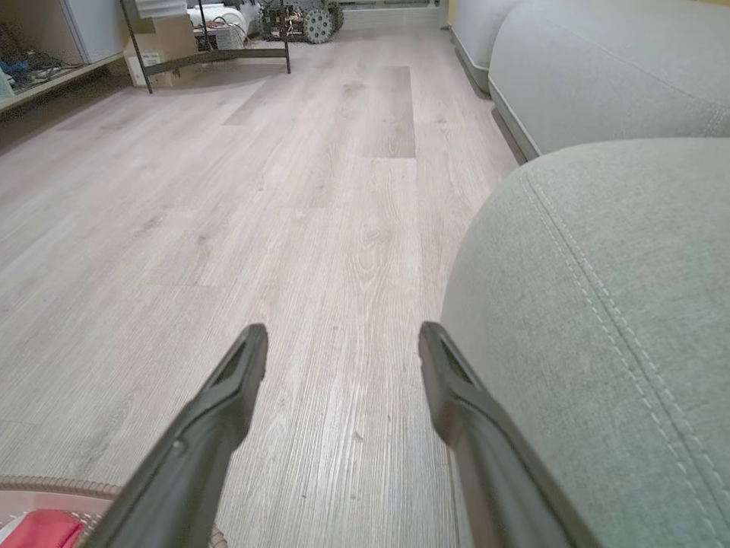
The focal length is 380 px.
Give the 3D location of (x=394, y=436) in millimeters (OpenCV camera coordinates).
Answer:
(38, 213, 502)

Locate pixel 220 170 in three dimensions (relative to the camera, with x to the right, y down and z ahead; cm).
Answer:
(-44.2, -31.4, 113.5)

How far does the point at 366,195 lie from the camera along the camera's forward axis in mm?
994

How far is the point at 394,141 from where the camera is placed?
1.274 m

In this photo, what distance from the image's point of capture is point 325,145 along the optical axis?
1261 millimetres

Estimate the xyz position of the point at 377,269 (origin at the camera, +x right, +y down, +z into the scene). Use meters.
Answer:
(0.025, -0.009, 0.765)

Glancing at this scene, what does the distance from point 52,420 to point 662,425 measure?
68.8 cm

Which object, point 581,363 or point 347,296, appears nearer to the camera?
point 581,363

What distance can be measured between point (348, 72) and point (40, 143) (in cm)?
145.6

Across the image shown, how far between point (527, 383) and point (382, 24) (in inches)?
144.68

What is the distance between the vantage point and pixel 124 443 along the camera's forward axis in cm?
49.0

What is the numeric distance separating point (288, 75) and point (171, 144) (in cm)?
97.6

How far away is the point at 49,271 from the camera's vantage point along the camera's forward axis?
0.776 m

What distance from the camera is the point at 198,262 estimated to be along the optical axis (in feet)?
2.586

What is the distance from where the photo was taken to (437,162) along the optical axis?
1.139 meters

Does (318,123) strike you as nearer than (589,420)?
No

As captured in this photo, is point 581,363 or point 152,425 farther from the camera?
point 152,425

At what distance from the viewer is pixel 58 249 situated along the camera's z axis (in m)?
0.834

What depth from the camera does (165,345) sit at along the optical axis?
0.618 meters

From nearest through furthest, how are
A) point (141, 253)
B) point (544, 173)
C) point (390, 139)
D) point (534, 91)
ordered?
point (544, 173) < point (141, 253) < point (534, 91) < point (390, 139)

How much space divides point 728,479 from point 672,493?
0.018 m

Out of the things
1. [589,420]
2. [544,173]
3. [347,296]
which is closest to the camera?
[589,420]
